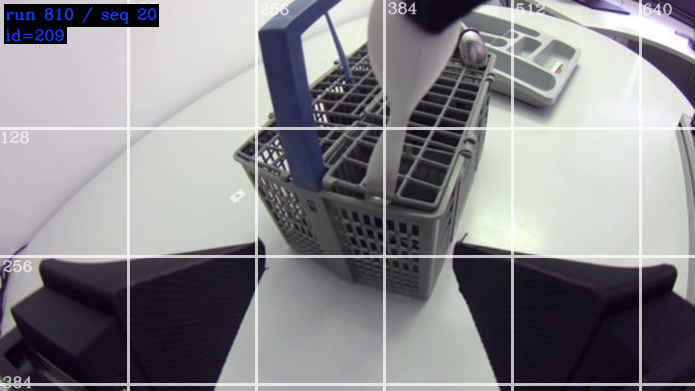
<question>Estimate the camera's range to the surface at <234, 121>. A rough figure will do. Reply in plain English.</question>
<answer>483 millimeters, roughly.</answer>
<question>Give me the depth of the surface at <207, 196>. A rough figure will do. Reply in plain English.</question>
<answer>Close to 365 millimeters.</answer>
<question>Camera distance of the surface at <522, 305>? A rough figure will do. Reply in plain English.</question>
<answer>I'd estimate 61 millimeters.</answer>
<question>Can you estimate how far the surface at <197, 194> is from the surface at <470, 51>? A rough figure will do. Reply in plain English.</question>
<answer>Close to 360 millimeters.</answer>
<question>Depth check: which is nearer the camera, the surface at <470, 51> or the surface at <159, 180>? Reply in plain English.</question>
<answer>The surface at <470, 51> sits closer.</answer>
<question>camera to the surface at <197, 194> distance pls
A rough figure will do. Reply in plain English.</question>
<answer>It's about 369 millimeters away.</answer>
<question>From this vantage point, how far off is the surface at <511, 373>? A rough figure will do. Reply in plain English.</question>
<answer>Approximately 64 millimeters.</answer>
